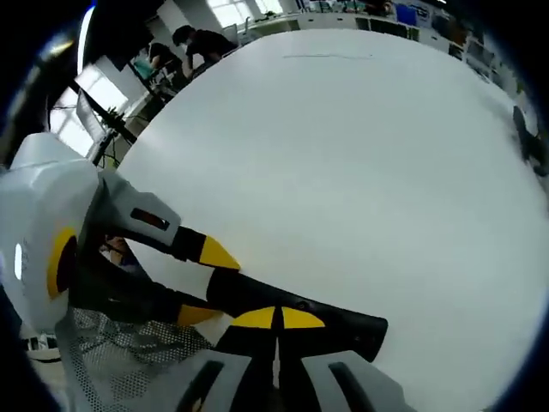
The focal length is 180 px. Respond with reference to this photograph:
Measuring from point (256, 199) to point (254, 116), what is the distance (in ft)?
0.499

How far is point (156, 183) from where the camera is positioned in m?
0.271

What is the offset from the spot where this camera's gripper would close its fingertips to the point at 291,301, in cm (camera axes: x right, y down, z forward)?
(0.0, 0.9, 0.5)

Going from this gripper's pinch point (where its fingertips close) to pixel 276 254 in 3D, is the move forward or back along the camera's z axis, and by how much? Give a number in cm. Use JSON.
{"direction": "forward", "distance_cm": 2.8}

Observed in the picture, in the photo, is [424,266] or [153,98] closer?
[424,266]

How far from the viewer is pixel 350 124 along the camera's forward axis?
0.601 feet

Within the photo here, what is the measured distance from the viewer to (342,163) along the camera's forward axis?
16.7 cm

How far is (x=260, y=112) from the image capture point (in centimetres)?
24.5

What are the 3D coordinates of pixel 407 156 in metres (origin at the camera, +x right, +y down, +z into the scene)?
(0.138, -0.067, 0.147)

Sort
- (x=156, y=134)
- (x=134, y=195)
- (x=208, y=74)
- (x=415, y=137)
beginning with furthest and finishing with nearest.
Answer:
(x=208, y=74) > (x=156, y=134) > (x=415, y=137) > (x=134, y=195)

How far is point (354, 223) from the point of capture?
0.143 meters

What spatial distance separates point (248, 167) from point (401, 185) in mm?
167

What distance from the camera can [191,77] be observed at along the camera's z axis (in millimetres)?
1379

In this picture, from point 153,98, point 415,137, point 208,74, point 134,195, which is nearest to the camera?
point 134,195

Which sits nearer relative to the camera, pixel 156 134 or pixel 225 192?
pixel 225 192

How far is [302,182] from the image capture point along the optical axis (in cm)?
17.4

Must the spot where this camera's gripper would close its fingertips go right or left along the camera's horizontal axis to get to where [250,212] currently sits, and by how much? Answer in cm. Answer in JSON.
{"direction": "left", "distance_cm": 3.8}

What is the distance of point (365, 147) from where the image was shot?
6.53 inches

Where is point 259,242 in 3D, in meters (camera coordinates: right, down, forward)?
(-0.015, 0.020, 0.165)

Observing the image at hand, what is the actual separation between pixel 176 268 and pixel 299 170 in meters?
0.179

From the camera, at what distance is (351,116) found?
18.8 centimetres

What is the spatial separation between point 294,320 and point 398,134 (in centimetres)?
21.6

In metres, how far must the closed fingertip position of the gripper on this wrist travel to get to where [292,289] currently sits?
0.012

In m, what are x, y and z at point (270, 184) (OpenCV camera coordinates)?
(-0.006, -0.037, 0.185)

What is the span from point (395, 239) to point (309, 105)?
0.209 m

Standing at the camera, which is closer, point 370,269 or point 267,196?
point 370,269

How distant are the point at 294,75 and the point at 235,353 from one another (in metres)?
0.401
